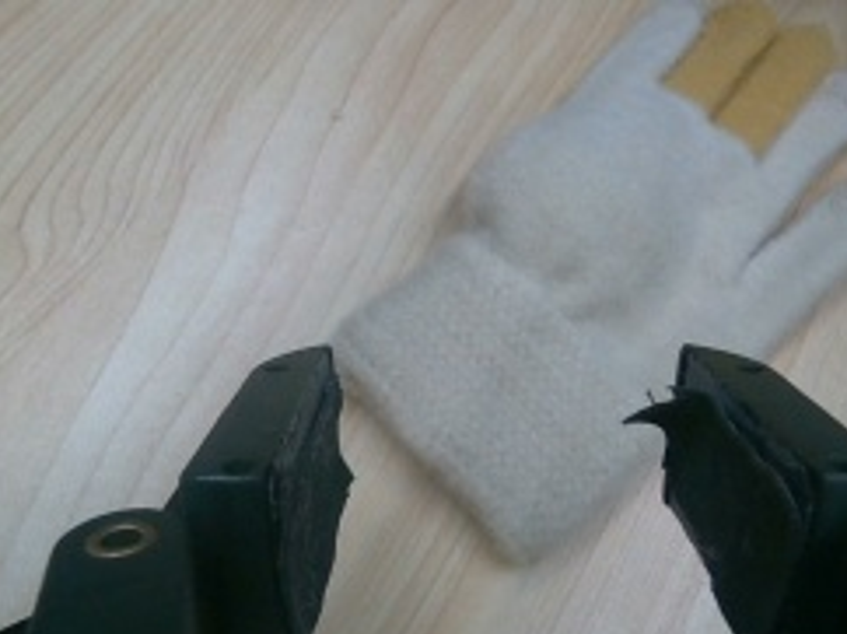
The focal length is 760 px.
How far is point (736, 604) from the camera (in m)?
0.092
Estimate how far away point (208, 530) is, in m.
0.079
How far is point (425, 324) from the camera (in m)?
0.185
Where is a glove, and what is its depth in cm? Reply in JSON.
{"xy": [610, 257], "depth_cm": 19.8}
